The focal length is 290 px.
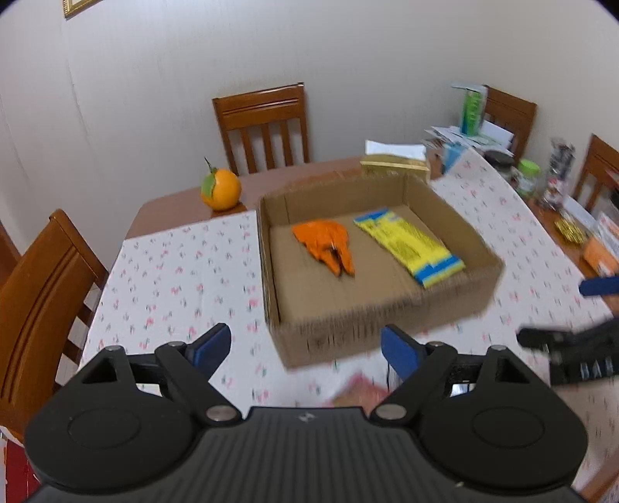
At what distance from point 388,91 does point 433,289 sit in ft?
4.158

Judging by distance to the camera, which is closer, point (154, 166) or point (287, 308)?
point (287, 308)

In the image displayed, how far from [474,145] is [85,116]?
174.7 centimetres

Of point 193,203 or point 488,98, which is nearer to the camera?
point 193,203

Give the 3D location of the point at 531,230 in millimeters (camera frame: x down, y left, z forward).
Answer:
(-54, -407, 403)

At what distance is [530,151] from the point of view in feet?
3.313

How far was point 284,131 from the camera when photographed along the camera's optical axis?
1.157 metres

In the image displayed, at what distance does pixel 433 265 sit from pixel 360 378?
6.63 inches

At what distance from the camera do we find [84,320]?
41.9 centimetres

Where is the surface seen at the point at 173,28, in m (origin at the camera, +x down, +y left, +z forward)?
(-0.953, 0.549, 0.802)

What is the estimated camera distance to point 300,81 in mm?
1084

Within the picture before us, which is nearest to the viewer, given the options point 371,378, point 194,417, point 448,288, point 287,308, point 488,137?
point 194,417

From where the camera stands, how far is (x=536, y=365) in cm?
23.5

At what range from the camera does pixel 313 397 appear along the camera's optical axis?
0.260 m

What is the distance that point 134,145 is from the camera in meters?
1.082

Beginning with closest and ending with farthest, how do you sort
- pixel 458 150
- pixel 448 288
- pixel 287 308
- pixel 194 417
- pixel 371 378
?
pixel 194 417, pixel 448 288, pixel 371 378, pixel 287 308, pixel 458 150

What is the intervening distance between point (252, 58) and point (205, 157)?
500mm

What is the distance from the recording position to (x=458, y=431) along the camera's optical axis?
0.049 m

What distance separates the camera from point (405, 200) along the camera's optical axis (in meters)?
0.470

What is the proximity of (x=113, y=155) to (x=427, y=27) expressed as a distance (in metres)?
1.622

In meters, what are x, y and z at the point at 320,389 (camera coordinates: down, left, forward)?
(0.129, -0.014, 0.265)

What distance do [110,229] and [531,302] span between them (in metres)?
1.722
